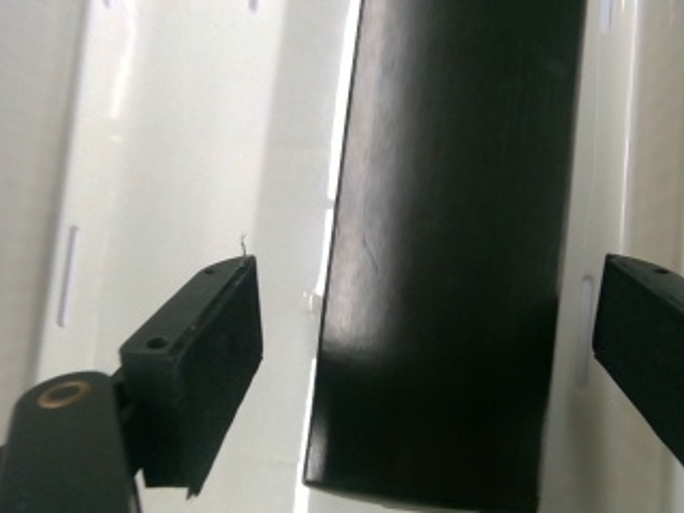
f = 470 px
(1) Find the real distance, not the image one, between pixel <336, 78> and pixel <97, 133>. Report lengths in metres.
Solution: Best guess: 0.088 metres.
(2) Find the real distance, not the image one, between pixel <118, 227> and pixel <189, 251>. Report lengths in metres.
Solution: Best guess: 0.027 metres.
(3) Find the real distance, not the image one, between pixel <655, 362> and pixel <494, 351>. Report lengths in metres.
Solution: Best guess: 0.029 metres.
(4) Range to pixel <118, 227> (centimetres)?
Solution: 16.9 centimetres or so.
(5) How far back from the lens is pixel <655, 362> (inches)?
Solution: I'd say 2.9 inches.
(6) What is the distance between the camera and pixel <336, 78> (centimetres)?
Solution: Estimated at 15.9 centimetres.
